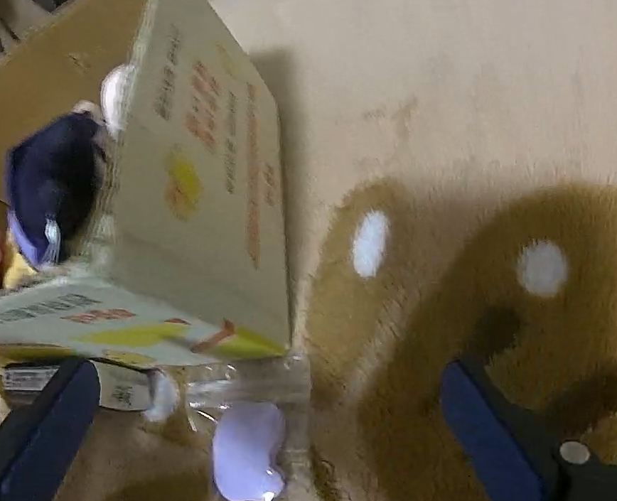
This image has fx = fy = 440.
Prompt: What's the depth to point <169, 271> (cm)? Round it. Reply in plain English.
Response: Estimated at 11cm.

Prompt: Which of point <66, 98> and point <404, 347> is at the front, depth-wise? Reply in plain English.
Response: Point <404, 347> is closest.

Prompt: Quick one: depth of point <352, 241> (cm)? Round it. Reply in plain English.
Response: I'd estimate 19cm.

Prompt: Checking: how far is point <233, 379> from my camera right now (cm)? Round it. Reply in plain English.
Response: Approximately 18cm.

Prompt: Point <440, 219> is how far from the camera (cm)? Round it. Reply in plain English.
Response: Estimated at 18cm.

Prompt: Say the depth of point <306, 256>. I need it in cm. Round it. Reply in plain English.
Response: It's about 20cm away.

